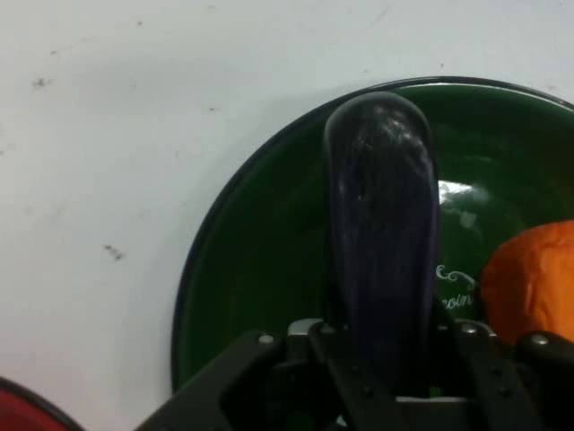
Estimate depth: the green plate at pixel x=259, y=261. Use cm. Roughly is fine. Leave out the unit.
24
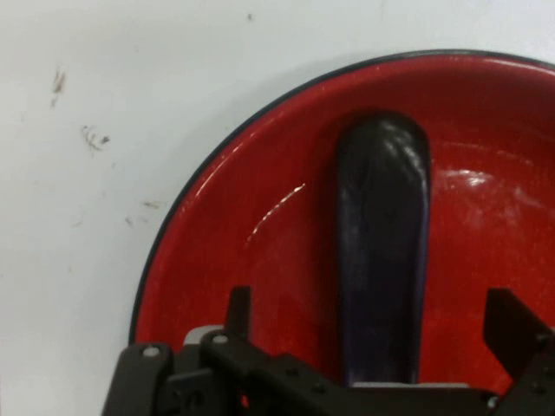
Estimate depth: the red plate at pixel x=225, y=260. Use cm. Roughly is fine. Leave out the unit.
23
